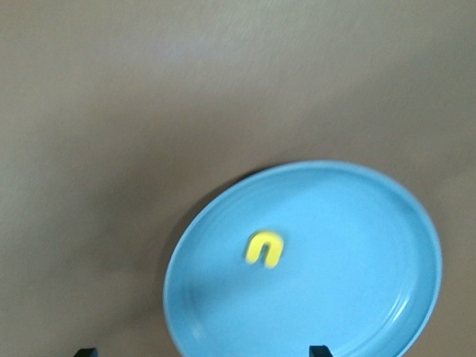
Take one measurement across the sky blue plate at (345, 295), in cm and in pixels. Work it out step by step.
Actual span ~ 19.8 cm
Edge pixels: (166, 321), (438, 240)
Apparent span = sqrt((438 - 166)**2 + (321 - 240)**2) = 284 px
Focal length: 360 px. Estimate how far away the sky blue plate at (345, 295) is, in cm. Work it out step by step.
Depth = focal length * actual span / apparent span = 360 * 19.8 / 284 = 25.1 cm
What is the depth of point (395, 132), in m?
0.239
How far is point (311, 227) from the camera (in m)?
0.257
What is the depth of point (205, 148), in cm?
23.5
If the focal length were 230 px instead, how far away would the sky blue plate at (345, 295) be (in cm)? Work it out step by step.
Depth = focal length * actual span / apparent span = 230 * 19.8 / 284 = 16.0 cm
